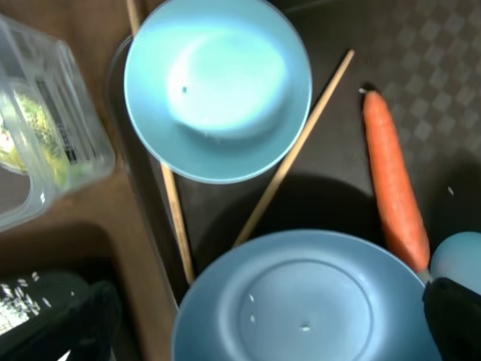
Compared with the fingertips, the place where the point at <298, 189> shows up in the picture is higher.
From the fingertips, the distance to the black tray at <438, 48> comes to 230 millimeters.
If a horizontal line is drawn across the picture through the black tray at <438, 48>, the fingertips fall below it.
